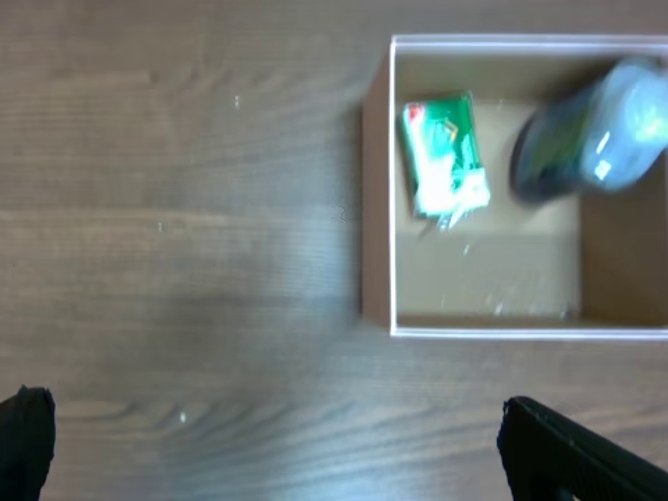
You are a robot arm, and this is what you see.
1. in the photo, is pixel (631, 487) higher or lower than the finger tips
Lower
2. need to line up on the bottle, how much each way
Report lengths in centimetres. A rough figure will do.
Right 20 centimetres, then up 1 centimetre
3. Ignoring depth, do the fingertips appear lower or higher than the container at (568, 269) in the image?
Lower
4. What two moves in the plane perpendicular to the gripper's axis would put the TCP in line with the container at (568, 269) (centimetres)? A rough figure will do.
Right 24 centimetres, then down 11 centimetres
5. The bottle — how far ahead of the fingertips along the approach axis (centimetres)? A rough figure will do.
21 centimetres
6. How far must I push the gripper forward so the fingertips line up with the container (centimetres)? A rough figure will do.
26 centimetres
